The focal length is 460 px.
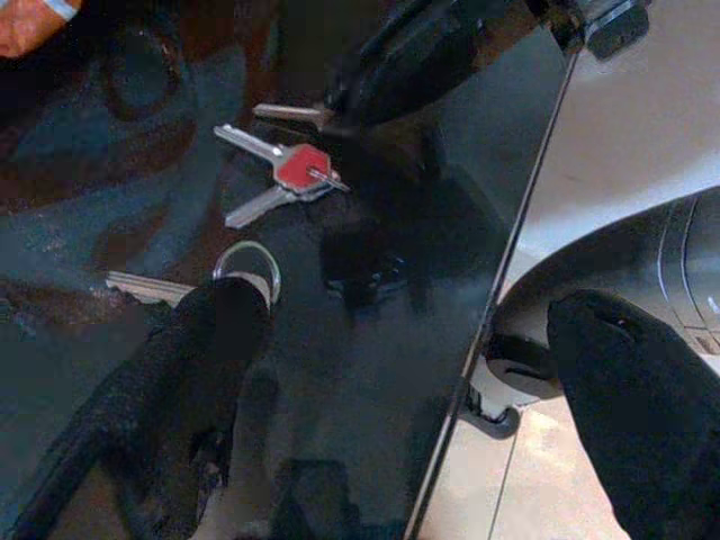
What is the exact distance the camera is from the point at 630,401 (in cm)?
7.1

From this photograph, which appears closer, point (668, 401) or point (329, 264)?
point (668, 401)

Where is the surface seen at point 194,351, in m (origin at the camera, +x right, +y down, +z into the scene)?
(-0.026, 0.013, 0.069)

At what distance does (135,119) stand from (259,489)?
144 millimetres

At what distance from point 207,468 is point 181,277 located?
3.66 inches

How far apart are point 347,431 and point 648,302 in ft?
0.750

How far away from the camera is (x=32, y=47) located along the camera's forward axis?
17.9cm

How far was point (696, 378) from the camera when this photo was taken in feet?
0.219

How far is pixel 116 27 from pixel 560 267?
0.323 metres

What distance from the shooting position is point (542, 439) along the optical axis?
771 millimetres

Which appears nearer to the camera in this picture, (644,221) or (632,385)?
(632,385)

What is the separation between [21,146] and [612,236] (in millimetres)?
333

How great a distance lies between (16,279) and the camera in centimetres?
14.5

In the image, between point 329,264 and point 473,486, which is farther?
point 473,486

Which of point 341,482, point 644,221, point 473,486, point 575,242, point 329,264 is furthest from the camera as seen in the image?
point 473,486

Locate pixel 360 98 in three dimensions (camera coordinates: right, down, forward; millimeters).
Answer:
(-1, -61, 163)

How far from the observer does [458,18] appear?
138 millimetres

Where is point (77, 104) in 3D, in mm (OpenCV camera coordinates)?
(-112, -65, 178)

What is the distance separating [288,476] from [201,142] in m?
0.125

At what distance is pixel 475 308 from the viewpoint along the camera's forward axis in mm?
165

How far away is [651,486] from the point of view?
65 millimetres

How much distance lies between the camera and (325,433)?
138mm

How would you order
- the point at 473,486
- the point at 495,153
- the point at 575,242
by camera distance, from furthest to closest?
the point at 473,486 > the point at 575,242 > the point at 495,153
